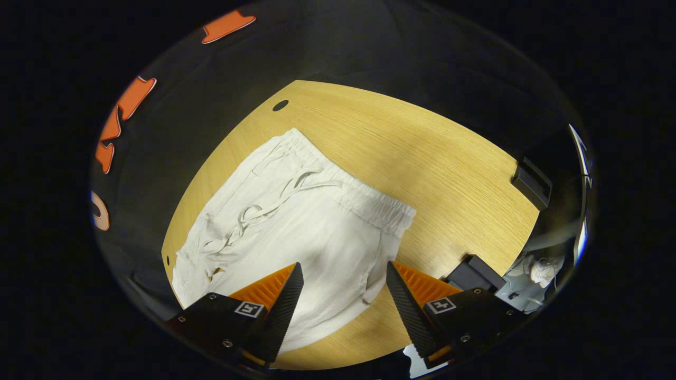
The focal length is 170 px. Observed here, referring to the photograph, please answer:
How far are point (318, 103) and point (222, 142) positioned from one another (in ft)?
1.18

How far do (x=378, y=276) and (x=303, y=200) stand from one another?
142 millimetres

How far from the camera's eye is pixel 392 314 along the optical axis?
13.8 cm

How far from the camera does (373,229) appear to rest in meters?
0.18

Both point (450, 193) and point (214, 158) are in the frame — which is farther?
point (214, 158)

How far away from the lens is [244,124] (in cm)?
44.1

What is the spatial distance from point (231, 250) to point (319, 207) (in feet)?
0.63

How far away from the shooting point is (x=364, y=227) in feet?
0.60

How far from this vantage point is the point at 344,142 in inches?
10.67

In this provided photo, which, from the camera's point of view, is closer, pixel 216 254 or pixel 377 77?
pixel 216 254

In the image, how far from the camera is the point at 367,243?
0.17 m

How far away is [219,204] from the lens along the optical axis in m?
0.30

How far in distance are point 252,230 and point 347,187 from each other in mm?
167

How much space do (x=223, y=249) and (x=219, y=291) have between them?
0.10m

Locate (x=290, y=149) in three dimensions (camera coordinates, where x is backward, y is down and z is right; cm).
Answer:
(-28.3, -9.0, -8.7)

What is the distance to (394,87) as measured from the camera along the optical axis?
1.821 feet

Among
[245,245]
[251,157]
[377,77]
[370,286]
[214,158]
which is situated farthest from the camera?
[377,77]

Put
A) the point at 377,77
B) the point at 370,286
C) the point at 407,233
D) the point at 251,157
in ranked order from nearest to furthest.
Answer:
the point at 370,286
the point at 407,233
the point at 251,157
the point at 377,77

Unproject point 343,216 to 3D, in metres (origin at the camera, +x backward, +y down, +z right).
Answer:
(-0.198, 0.030, 0.005)

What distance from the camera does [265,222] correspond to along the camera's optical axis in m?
0.23

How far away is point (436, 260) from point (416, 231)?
47 mm

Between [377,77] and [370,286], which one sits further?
[377,77]

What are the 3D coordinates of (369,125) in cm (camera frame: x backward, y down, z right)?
(-27.2, -13.6, 5.4)
